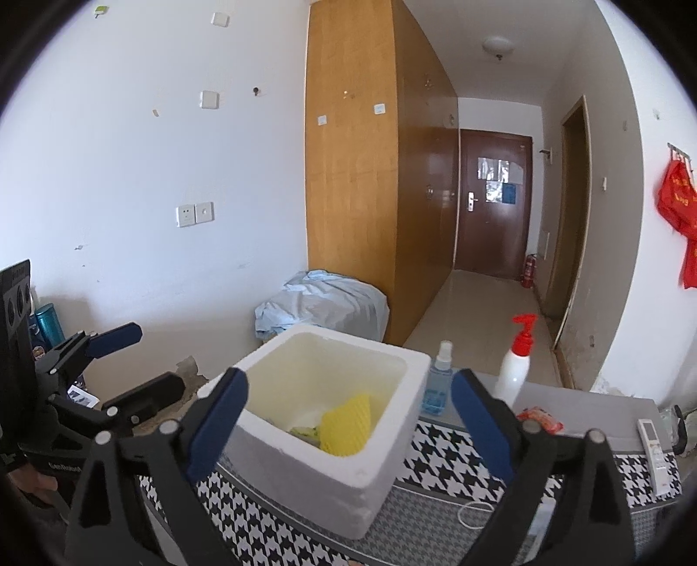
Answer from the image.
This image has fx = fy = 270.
Along the camera's viewing axis, the white foam box @ (370, 462) is 0.16m out.
Of point (485, 337) and point (442, 280), the shallower in depth is point (485, 337).
From point (534, 318) to point (418, 307) it is 1.87m.
Seen from the camera, point (534, 318) lies at a depth of 0.27m.
By my estimate, point (418, 307) is 2.11m from the camera.
In this image, point (466, 226) is behind point (215, 151) by roughly 2.43m.
The distance of the white foam box @ (370, 462) from point (466, 226) is about 3.76m.
